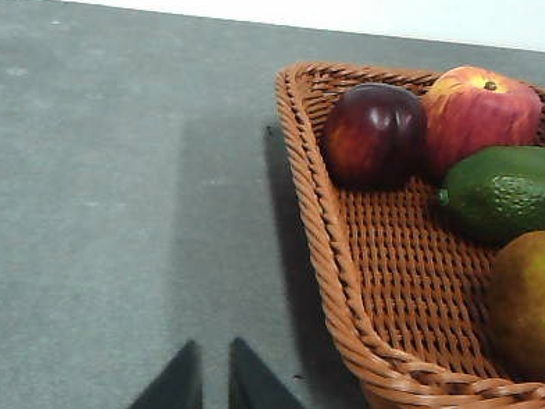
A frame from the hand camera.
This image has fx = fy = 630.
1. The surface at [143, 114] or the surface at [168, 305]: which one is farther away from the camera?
The surface at [143, 114].
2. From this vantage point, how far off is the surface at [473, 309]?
Roughly 32.3 cm.
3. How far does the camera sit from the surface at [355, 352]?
Roughly 21.3 cm.
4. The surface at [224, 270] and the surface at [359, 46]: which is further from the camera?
The surface at [359, 46].
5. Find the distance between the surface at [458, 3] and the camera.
Roughly 72.5 cm.
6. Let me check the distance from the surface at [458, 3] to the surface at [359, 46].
Roughly 12.7 cm.
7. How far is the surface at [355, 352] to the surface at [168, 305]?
Roughly 11.7 cm.
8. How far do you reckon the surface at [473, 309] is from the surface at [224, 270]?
Roughly 12.5 cm.
